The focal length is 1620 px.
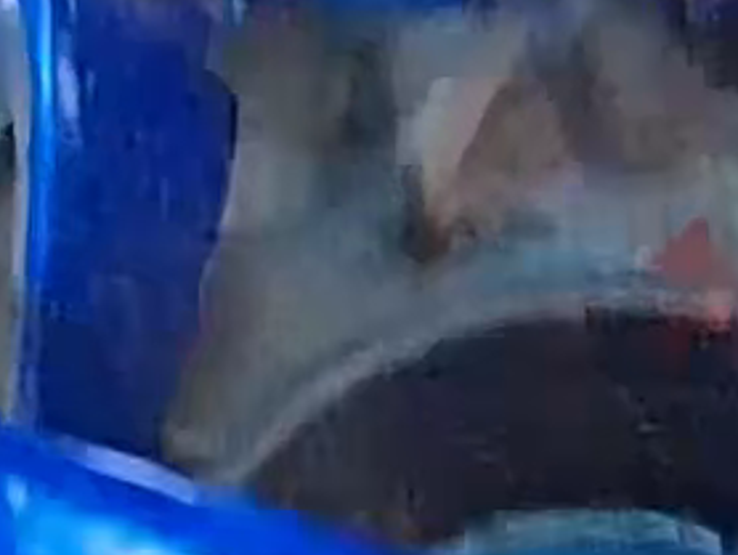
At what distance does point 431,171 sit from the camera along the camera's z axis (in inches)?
32.49

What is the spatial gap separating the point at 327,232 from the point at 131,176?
211 millimetres

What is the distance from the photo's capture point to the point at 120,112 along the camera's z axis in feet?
2.342

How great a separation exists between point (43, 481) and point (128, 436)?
0.212 metres

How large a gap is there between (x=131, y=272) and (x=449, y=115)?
0.621ft

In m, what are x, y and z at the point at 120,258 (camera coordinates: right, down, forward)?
(-0.108, -0.008, 0.715)

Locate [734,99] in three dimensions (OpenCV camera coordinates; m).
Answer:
(0.198, -0.097, 0.874)

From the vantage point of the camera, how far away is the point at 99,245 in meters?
0.708

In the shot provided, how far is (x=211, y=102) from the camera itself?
2.462 ft

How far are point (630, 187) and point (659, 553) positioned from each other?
0.298m

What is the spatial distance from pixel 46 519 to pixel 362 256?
0.430 metres

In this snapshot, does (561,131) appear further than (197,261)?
Yes

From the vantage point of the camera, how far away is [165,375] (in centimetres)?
73.5

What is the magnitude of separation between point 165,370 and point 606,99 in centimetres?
30.2

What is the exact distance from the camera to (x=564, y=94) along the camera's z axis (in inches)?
35.00

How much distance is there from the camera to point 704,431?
24.69 inches

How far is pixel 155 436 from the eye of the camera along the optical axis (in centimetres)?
73.0

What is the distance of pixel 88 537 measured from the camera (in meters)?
0.490

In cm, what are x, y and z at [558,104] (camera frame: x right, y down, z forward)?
(10.4, -9.5, 89.0)
